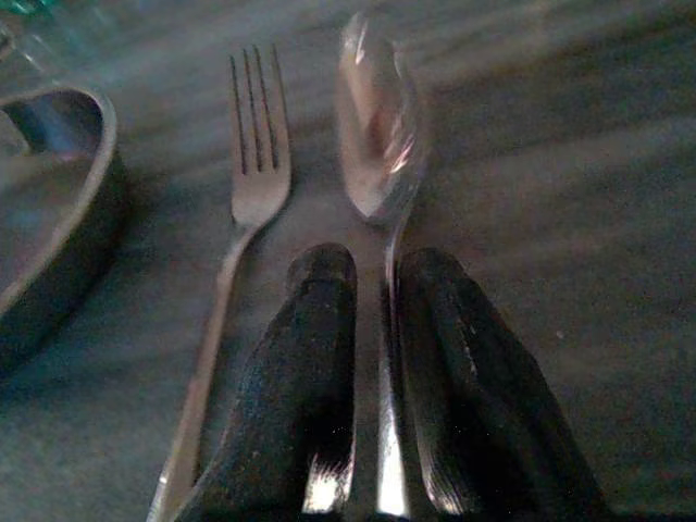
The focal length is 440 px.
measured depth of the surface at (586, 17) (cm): 14.4
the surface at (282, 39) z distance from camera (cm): 20.5
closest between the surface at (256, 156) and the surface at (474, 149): surface at (474, 149)
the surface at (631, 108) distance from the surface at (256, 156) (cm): 11.6
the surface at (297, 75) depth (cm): 18.0
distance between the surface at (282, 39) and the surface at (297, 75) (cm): 3.9
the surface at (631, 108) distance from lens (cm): 11.8
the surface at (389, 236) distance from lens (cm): 12.3
